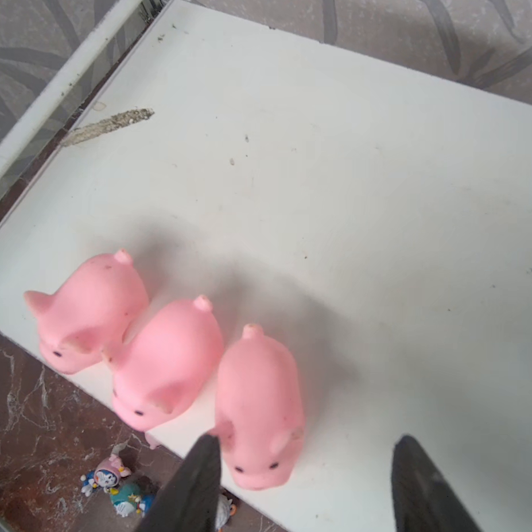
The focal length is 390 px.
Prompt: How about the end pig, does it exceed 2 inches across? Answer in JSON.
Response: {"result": false}

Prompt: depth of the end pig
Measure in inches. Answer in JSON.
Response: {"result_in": 5.0}

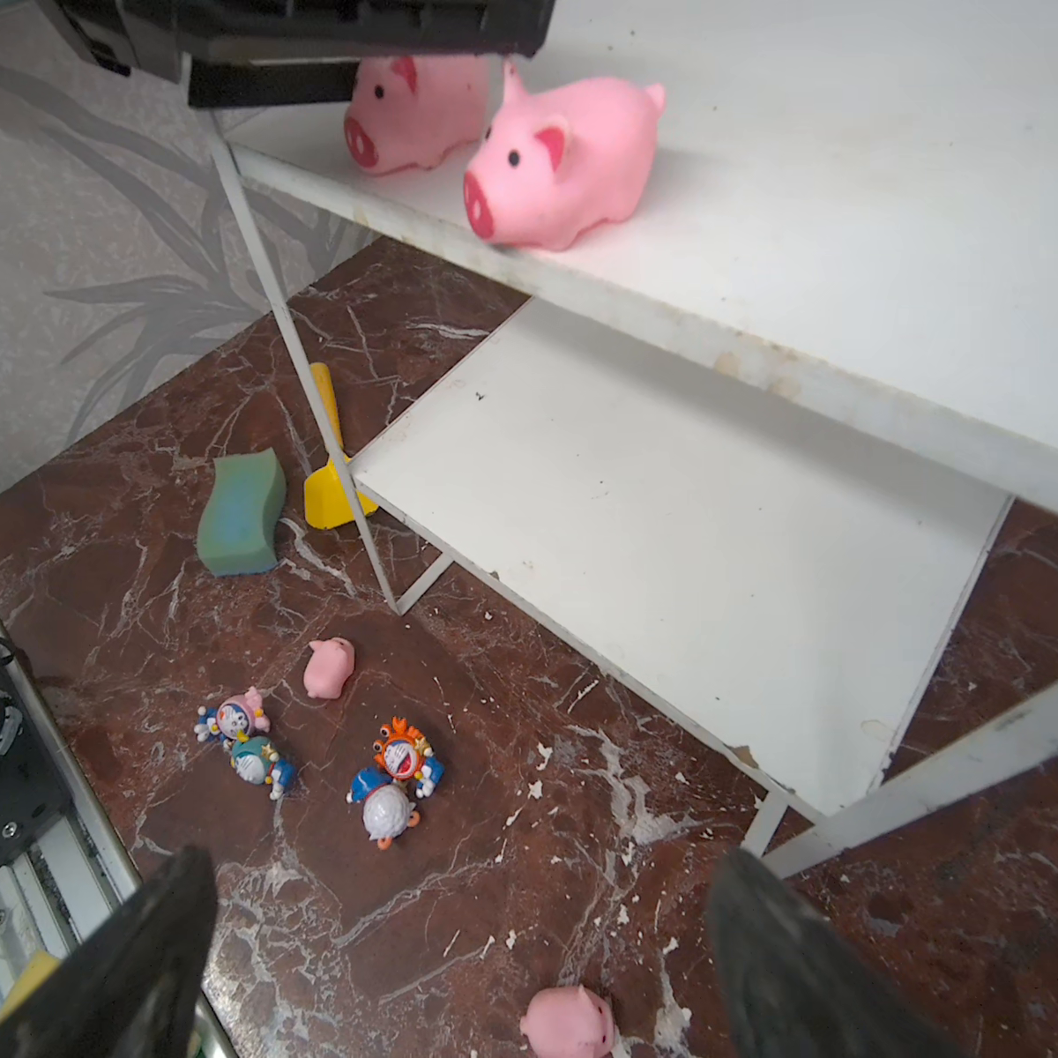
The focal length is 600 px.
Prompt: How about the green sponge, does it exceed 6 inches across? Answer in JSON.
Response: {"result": false}

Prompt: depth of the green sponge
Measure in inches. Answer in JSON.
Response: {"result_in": 20.5}

